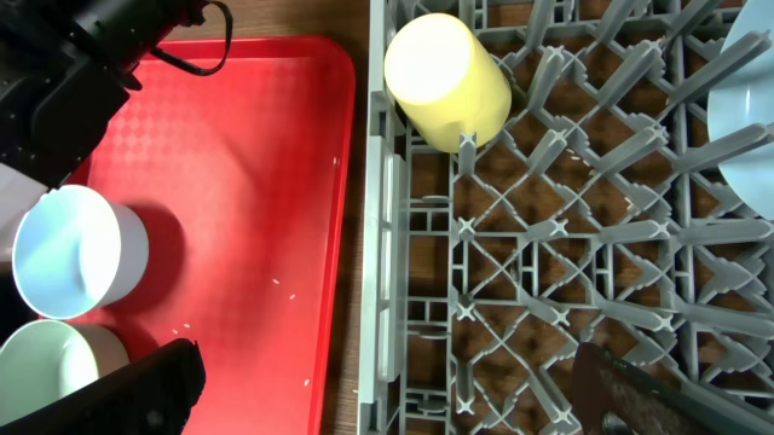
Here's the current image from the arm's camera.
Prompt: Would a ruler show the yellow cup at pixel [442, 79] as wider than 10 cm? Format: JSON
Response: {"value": false}

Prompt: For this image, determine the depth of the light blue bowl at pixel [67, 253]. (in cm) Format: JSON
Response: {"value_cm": 37.7}

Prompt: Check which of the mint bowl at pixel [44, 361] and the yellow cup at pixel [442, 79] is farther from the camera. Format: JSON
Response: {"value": "mint bowl"}

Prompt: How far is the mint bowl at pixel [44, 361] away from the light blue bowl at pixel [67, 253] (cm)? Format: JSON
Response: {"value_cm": 10.2}

